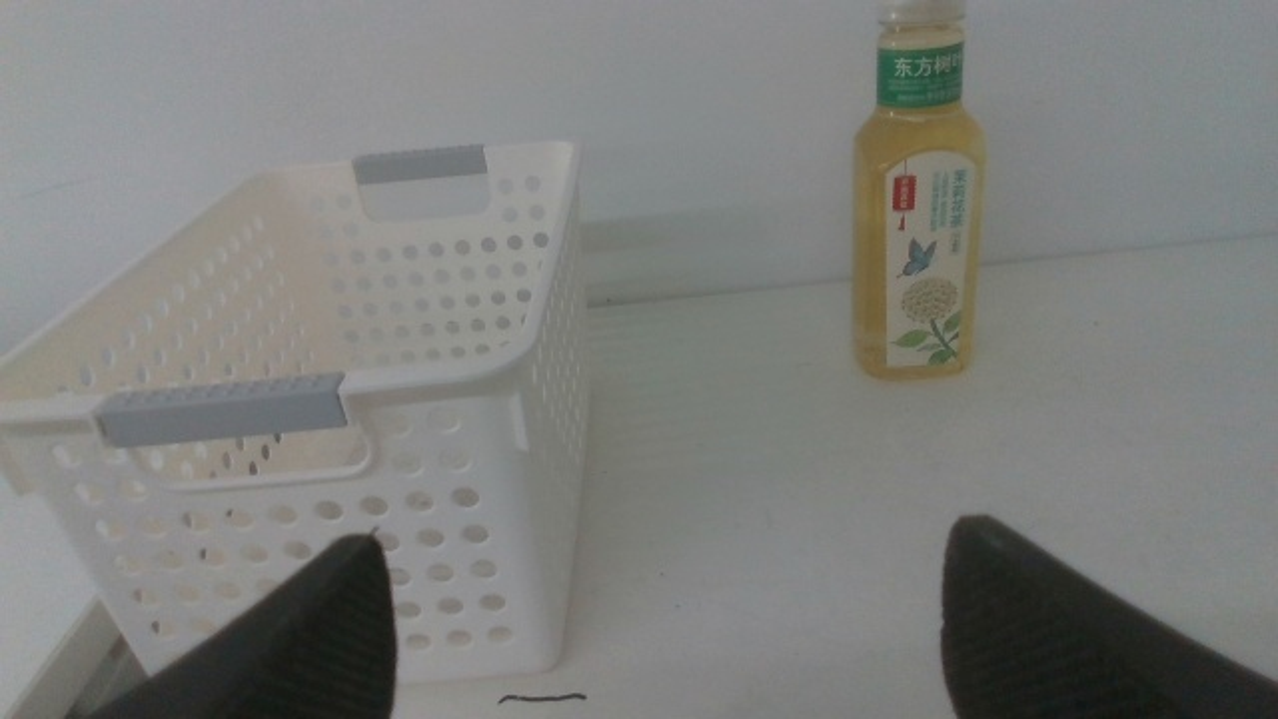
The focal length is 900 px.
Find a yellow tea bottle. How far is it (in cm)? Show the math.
Position in the image: (919, 190)
Opposite edges: (855, 190), (983, 190)
Size in the image = 983 - 855 = 128 px
True size: about 6.2 cm
Depth = focal length * true size / size in the image = 900 * 6.2 / 128 = 43.6 cm
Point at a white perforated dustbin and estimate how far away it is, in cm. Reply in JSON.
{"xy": [322, 480], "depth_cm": 28.2}
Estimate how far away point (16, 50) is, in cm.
55.7
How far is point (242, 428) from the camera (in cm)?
26.5
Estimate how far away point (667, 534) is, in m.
0.411
